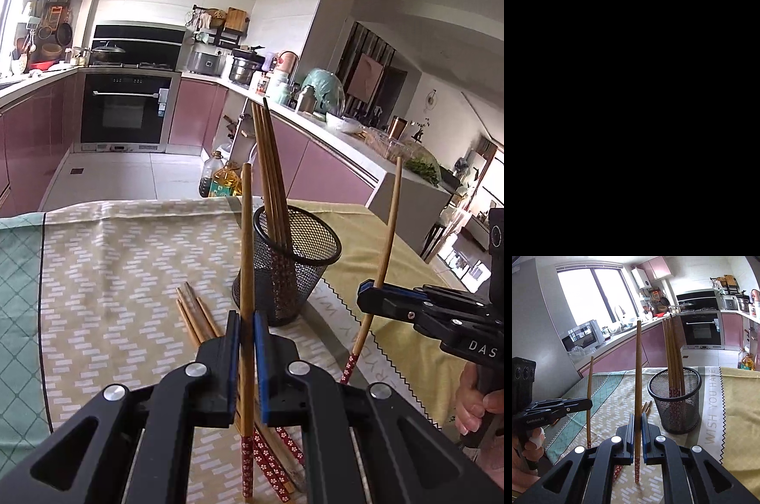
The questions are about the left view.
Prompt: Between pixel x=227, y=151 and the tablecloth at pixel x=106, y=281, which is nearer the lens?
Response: The tablecloth at pixel x=106, y=281

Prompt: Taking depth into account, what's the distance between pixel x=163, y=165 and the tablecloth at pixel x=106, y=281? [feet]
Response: 6.8 ft

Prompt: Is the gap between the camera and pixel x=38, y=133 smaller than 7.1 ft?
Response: Yes

